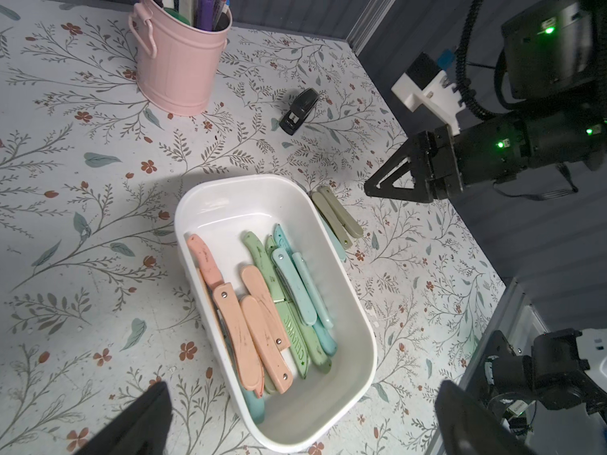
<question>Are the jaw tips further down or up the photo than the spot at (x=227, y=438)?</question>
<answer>Up.</answer>
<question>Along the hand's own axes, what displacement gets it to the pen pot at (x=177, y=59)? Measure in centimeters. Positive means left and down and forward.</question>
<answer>(13.9, -12.2, 29.2)</answer>
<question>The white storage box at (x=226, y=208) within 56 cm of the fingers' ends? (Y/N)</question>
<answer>Y.</answer>
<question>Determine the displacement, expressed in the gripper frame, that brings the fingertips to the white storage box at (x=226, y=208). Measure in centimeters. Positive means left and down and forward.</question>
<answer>(9.0, 2.4, 24.1)</answer>
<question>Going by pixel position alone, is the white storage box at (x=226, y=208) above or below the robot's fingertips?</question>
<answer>Above.</answer>
